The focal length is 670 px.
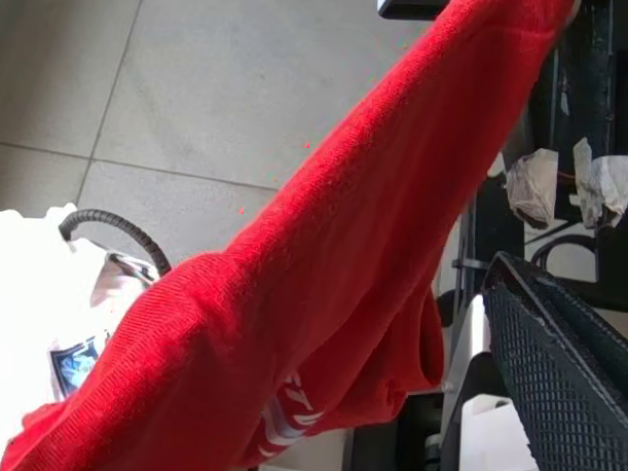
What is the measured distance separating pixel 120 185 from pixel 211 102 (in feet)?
0.762

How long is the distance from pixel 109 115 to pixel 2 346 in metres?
0.644

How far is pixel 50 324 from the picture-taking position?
0.652 meters

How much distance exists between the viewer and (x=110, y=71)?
123.0 centimetres

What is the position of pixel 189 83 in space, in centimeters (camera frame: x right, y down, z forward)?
(-23.2, -27.9, 123.9)

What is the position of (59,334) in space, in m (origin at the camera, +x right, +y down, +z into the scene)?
(-0.262, 0.101, 0.651)

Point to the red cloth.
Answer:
(259, 328)

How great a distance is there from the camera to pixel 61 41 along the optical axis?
1243 mm

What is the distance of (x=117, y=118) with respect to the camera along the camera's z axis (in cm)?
118.6

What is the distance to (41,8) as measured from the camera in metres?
1.270

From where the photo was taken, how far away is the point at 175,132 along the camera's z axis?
1192 mm

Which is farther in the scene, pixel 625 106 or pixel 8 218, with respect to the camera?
pixel 8 218

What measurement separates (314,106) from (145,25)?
0.364 m

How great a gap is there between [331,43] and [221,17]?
0.215 m

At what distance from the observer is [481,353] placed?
21.93 inches

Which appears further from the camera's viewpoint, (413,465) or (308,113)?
(308,113)

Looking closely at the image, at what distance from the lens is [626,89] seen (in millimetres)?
259

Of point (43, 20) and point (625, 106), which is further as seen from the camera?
point (43, 20)
